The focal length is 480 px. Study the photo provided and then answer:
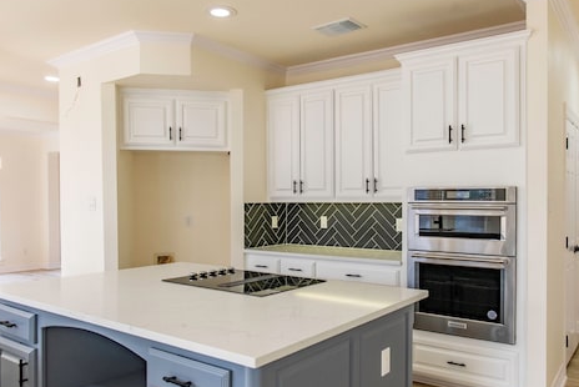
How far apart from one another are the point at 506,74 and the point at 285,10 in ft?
5.19

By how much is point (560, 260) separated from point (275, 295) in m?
2.27

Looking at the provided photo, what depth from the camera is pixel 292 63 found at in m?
4.81

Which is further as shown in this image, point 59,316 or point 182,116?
point 182,116

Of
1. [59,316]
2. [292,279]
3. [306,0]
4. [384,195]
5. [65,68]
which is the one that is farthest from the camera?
[65,68]

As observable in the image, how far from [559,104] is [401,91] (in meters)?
1.15

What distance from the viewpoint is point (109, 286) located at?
8.46 ft

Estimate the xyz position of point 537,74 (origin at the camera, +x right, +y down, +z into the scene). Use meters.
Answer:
(1.56, -0.75, 2.97)

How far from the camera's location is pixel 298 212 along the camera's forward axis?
5.00 metres

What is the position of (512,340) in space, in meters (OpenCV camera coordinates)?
(1.44, 0.95, 3.01)

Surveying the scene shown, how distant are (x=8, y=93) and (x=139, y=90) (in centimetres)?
249

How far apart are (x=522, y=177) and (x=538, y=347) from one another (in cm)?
108

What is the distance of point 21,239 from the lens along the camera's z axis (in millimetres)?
9382

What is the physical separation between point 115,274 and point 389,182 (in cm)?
222

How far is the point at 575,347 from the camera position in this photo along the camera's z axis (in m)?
4.14

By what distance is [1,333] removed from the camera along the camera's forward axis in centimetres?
255

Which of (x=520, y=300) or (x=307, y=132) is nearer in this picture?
(x=520, y=300)

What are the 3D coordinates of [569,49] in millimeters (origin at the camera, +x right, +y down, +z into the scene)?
(2205, -1134, 3707)

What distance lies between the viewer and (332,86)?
4292mm

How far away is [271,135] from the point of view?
4707 millimetres

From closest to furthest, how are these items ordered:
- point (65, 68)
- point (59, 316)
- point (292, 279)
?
point (59, 316) → point (292, 279) → point (65, 68)

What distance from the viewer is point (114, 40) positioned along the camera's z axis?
13.6 feet

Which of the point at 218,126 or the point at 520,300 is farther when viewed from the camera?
the point at 218,126
